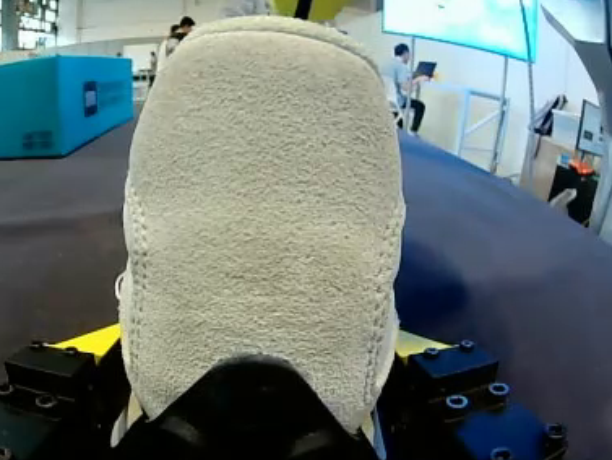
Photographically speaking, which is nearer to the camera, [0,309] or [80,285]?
[0,309]

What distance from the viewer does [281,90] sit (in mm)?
69

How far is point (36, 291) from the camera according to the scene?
0.144 m

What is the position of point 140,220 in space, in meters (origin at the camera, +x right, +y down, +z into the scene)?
(-0.036, -0.002, 0.069)

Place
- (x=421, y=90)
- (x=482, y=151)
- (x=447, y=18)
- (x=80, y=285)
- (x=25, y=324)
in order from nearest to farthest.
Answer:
1. (x=25, y=324)
2. (x=80, y=285)
3. (x=447, y=18)
4. (x=482, y=151)
5. (x=421, y=90)

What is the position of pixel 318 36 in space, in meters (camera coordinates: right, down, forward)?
(0.004, -0.045, 0.072)

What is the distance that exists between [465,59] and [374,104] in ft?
12.895

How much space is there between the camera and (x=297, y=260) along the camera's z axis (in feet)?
0.234

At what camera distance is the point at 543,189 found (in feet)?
7.818

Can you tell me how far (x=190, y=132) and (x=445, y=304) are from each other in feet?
0.570

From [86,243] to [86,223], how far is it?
31 millimetres

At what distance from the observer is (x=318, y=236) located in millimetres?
72

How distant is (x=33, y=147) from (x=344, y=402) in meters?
0.487

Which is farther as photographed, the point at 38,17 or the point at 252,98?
the point at 38,17

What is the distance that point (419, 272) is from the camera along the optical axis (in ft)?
0.717

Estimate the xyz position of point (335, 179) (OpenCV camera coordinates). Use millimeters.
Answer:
(6, -11, 72)

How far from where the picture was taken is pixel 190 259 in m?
0.069

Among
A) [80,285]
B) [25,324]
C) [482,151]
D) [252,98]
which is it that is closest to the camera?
[252,98]

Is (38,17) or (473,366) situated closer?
(473,366)

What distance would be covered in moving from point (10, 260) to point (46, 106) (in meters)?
0.289

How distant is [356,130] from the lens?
0.240 ft

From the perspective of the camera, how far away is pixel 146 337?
0.225ft
